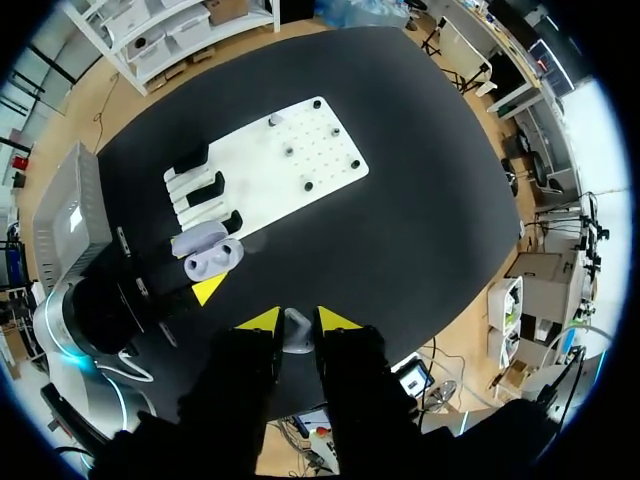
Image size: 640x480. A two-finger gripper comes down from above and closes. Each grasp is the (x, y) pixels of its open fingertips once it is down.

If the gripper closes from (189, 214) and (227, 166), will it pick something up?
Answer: Yes

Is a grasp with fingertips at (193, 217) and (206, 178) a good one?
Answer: Yes

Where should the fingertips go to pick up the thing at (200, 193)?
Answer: [[205, 181], [216, 206]]

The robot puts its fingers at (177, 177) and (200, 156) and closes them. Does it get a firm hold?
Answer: No

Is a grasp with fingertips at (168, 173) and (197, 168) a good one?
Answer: No

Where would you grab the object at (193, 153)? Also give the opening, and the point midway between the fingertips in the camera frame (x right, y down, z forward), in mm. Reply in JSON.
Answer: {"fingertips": [[174, 178], [218, 146]], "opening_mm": 84, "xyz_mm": [-170, -108, 277]}

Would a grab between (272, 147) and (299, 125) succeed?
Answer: No

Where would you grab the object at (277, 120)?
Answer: [[262, 137], [290, 117]]

